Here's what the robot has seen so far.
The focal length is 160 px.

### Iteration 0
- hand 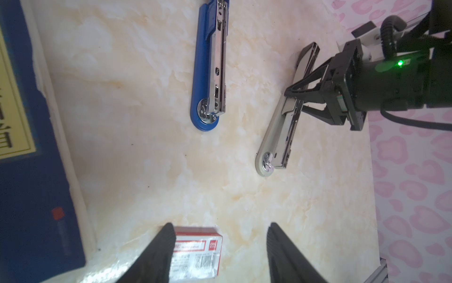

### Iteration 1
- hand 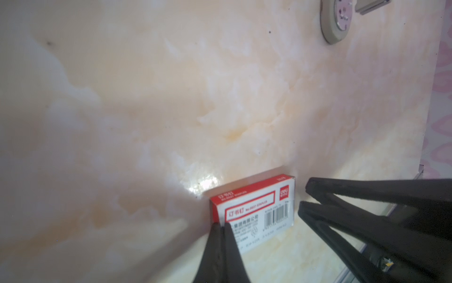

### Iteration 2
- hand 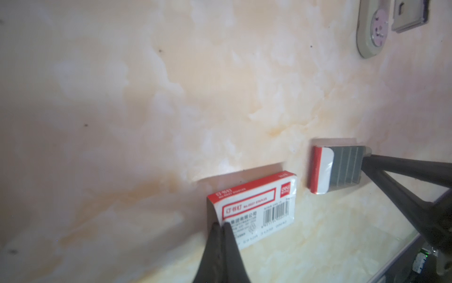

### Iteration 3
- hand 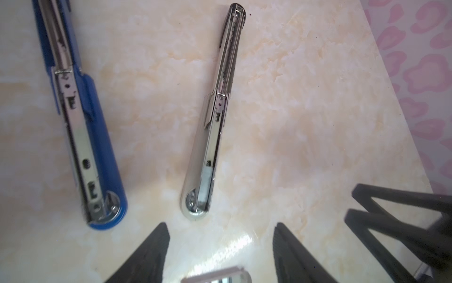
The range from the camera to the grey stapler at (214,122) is 202 millimeters.
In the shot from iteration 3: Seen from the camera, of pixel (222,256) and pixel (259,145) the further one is pixel (259,145).
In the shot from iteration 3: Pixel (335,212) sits 272 millimeters from the camera.
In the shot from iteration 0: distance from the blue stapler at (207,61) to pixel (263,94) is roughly 111 millimeters
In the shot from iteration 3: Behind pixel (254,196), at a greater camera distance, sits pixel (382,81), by 178 millimeters.
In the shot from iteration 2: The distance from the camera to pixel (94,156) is 74 millimeters.
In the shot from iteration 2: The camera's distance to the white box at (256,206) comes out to 104 millimeters.
